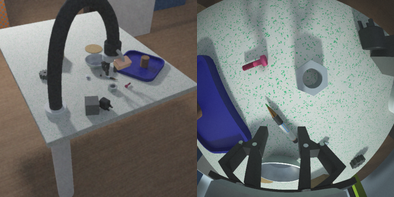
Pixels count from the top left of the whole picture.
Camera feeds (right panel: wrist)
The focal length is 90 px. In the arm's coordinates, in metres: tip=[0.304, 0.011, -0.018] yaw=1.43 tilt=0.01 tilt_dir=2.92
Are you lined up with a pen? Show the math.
Pen: at (282, 125)
Going straight down, the gripper lands at: (284, 115)
Offset right in the picture ≈ -0.002 m
Offset up in the picture ≈ -0.012 m
Picture right, in the arm's axes = (cos(yaw), sin(yaw)) = (cos(1.43), sin(1.43)) = (0.140, 0.990)
Picture up, in the arm's axes = (-sin(yaw), cos(yaw)) = (-0.990, 0.140)
Move = offset right * picture right + offset up * picture up = -0.002 * (0.140, 0.990) + (-0.012) * (-0.990, 0.140) = (0.012, -0.004) m
Target = tip + move = (0.304, 0.011) + (0.012, -0.004) = (0.316, 0.007) m
Distance to move = sqrt(0.012^2 + (-0.004)^2) = 0.013 m
Lined up (within 0.02 m)? 0.013 < 0.02, so yes
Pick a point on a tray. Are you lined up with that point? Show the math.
Tray: at (214, 115)
Going straight down, the gripper lands at: (284, 115)
Offset right in the picture ≈ -0.149 m
Offset up in the picture ≈ -0.005 m
Picture right, in the arm's axes = (cos(yaw), sin(yaw)) = (cos(1.43), sin(1.43)) = (0.140, 0.990)
Picture up, in the arm's axes = (-sin(yaw), cos(yaw)) = (-0.990, 0.140)
Move = offset right * picture right + offset up * picture up = -0.149 * (0.140, 0.990) + (-0.005) * (-0.990, 0.140) = (-0.016, -0.148) m
Target = tip + move = (0.304, 0.011) + (-0.016, -0.148) = (0.288, -0.137) m
Distance to move = sqrt((-0.016)^2 + (-0.148)^2) = 0.149 m
Lined up (within 0.02 m)? 0.149 >= 0.02, so no
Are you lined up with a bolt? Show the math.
Bolt: at (256, 63)
Going straight down, the gripper lands at: (284, 115)
Offset right in the picture ≈ -0.033 m
Offset up in the picture ≈ 0.081 m
Picture right, in the arm's axes = (cos(yaw), sin(yaw)) = (cos(1.43), sin(1.43)) = (0.140, 0.990)
Picture up, in the arm's axes = (-sin(yaw), cos(yaw)) = (-0.990, 0.140)
Move = offset right * picture right + offset up * picture up = -0.033 * (0.140, 0.990) + 0.081 * (-0.990, 0.140) = (-0.085, -0.021) m
Target = tip + move = (0.304, 0.011) + (-0.085, -0.021) = (0.219, -0.010) m
Distance to move = sqrt((-0.085)^2 + (-0.021)^2) = 0.088 m
Lined up (within 0.02 m)? 0.088 >= 0.02, so no
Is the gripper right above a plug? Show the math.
Plug: at (370, 37)
Going straight down, the gripper lands at: (284, 115)
Offset right in the picture ≈ 0.122 m
Offset up in the picture ≈ 0.128 m
Picture right, in the arm's axes = (cos(yaw), sin(yaw)) = (cos(1.43), sin(1.43)) = (0.140, 0.990)
Picture up, in the arm's axes = (-sin(yaw), cos(yaw)) = (-0.990, 0.140)
Move = offset right * picture right + offset up * picture up = 0.122 * (0.140, 0.990) + 0.128 * (-0.990, 0.140) = (-0.110, 0.139) m
Target = tip + move = (0.304, 0.011) + (-0.110, 0.139) = (0.194, 0.150) m
Distance to move = sqrt((-0.110)^2 + 0.139^2) = 0.177 m
Lined up (within 0.02 m)? 0.177 >= 0.02, so no
